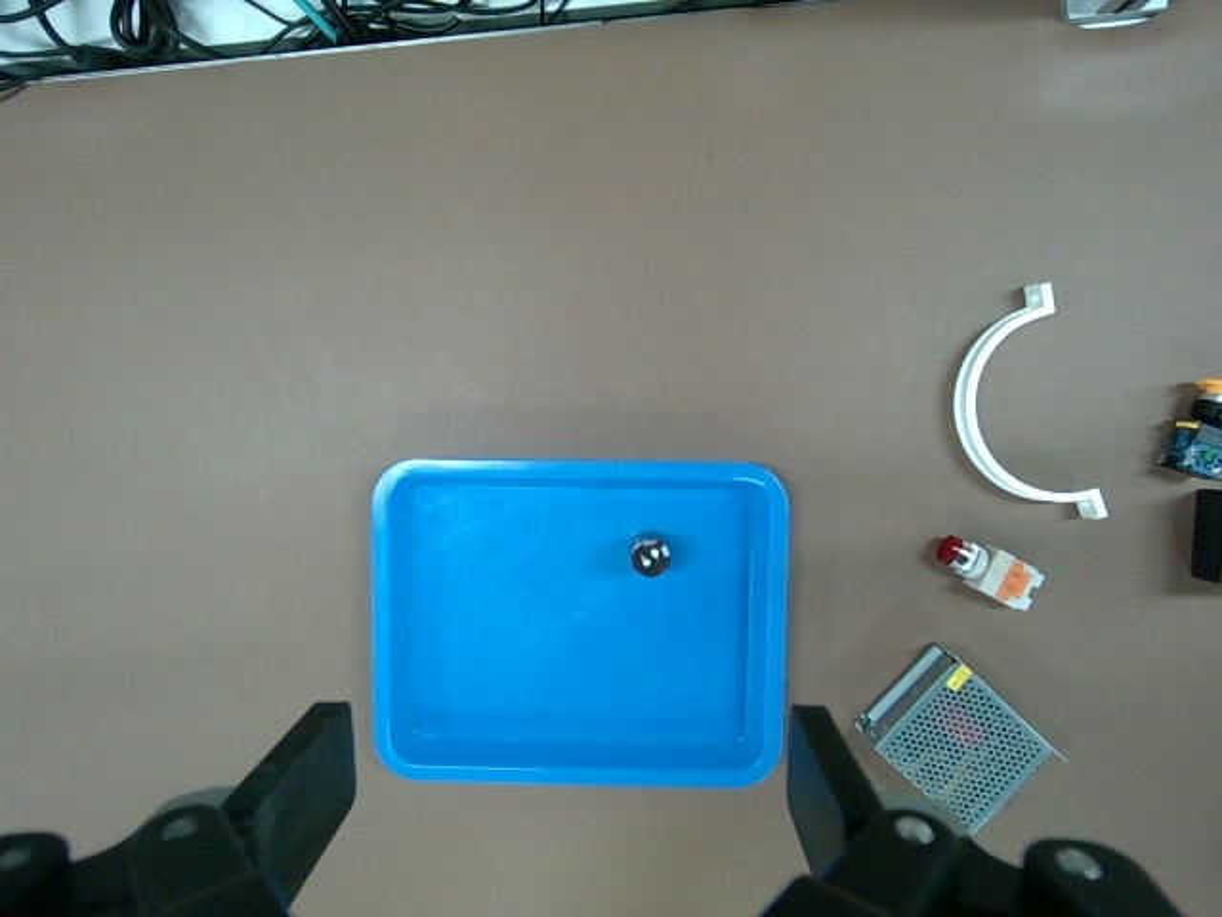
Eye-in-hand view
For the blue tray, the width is 331mm.
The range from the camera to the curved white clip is 594mm.
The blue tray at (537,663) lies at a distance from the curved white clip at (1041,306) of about 507mm.
